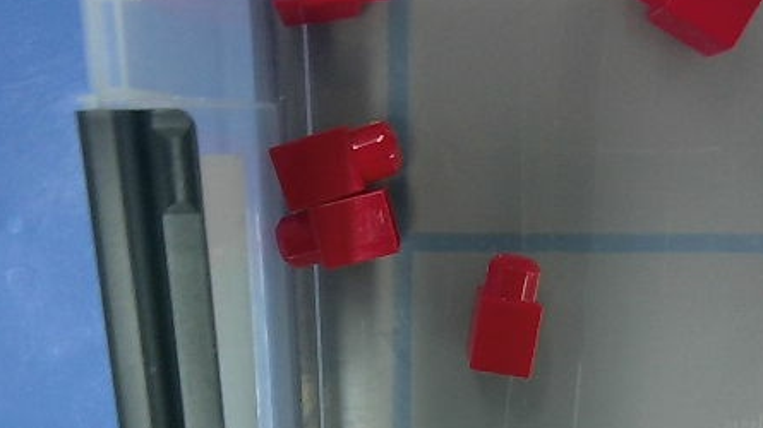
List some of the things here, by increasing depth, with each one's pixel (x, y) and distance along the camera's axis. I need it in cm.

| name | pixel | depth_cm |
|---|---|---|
| red plastic block | [314, 170] | 37.0 |
| red plastic block | [359, 228] | 37.4 |
| red plastic block | [508, 314] | 38.4 |

